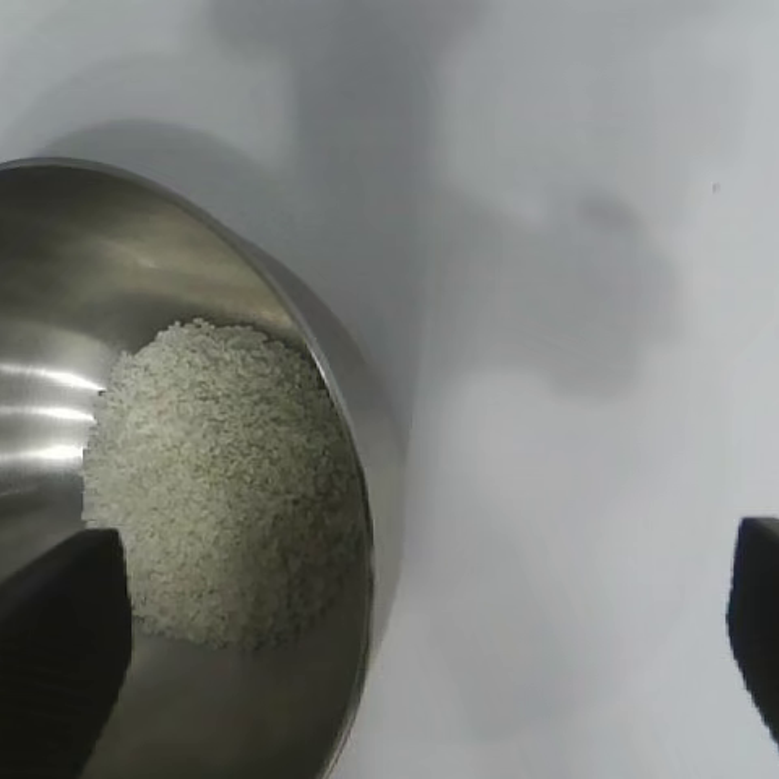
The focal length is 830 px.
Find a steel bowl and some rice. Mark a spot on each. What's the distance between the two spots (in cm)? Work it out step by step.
Steel bowl: at (43, 268), depth ≈ 28.6 cm
Rice: at (219, 461), depth ≈ 32.1 cm
Difference across the image ≈ 8.7 cm
Depth difference = 32.1 - 28.6 = 3.5 cm
Distance = √(difference across the image² + depth difference²) = √(8.7² + 3.5²) = 9.4 cm
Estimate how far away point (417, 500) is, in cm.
30.2
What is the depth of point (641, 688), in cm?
27.6
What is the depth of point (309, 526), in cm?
30.9
